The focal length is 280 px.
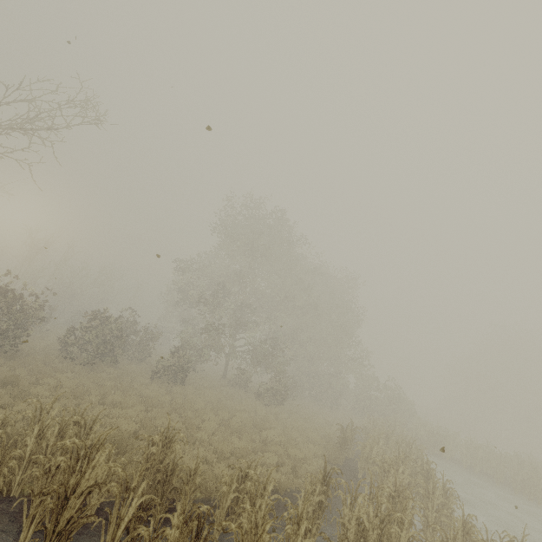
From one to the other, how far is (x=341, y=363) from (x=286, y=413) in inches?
453

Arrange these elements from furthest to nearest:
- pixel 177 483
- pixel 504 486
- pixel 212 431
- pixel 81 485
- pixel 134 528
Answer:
pixel 504 486, pixel 212 431, pixel 177 483, pixel 134 528, pixel 81 485

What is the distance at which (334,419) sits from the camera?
21463 millimetres

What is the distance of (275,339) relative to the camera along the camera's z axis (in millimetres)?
23877

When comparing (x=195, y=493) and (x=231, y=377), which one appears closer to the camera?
(x=195, y=493)

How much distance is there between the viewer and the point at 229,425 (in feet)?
43.2

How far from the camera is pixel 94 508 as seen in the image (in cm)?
588

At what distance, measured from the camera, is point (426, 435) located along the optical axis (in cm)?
2153

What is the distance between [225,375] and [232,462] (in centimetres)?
1752

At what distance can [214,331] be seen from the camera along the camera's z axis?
869 inches

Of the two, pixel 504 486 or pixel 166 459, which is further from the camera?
pixel 504 486

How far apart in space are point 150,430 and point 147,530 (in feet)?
19.5

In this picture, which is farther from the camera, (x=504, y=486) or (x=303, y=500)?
(x=504, y=486)

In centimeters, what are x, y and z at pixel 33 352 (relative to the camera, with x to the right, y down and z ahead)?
(-1450, 502, 1682)

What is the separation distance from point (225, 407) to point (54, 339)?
1577cm

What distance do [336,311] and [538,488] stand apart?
16.9 meters

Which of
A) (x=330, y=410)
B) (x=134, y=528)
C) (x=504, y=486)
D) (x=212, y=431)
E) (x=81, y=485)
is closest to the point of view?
(x=81, y=485)

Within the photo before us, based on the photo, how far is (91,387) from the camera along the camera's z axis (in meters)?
13.3

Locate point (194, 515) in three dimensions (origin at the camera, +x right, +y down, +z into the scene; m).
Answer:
(-1.35, 4.35, 4.87)

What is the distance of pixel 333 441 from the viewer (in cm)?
1519

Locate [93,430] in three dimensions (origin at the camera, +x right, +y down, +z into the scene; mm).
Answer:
(-4420, 3987, 6835)

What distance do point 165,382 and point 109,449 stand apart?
1347 centimetres
